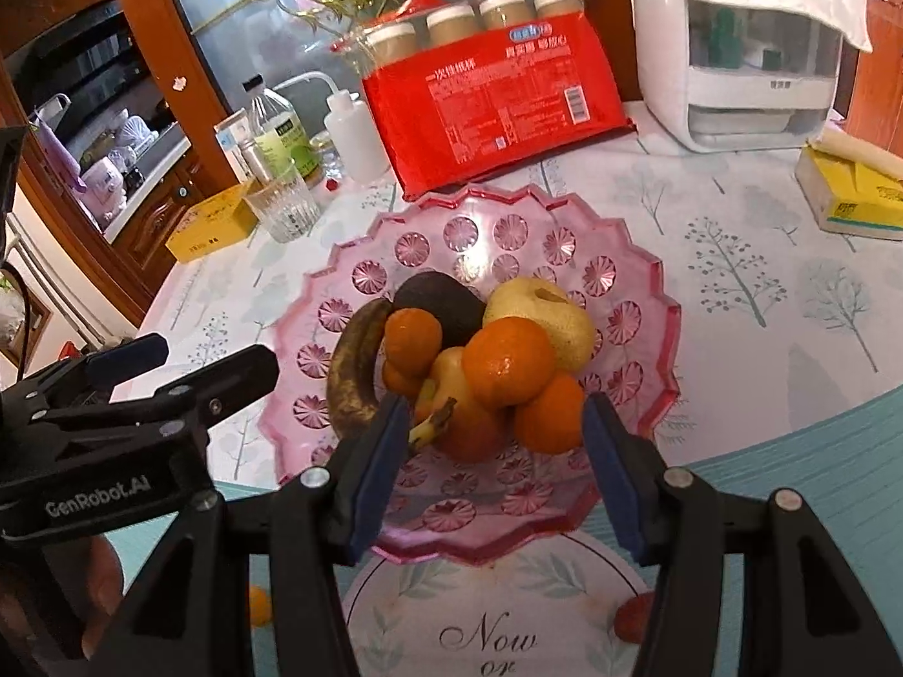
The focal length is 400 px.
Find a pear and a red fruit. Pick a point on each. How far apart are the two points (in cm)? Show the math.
Pear: at (545, 309), depth ≈ 22.0 cm
Red fruit: at (632, 615), depth ≈ 14.6 cm
Difference across the image ≈ 16.5 cm
Depth difference = 22.0 − 14.6 = 7.4 cm
Distance = √(difference across the image² + depth difference²) = √(16.5² + 7.4²) = 18.1 cm
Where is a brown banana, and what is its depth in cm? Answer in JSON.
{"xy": [351, 370], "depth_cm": 24.7}
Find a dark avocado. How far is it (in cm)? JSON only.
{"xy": [438, 299], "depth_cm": 27.1}
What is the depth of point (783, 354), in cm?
23.8
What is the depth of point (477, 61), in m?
0.36
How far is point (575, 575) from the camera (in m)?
0.19
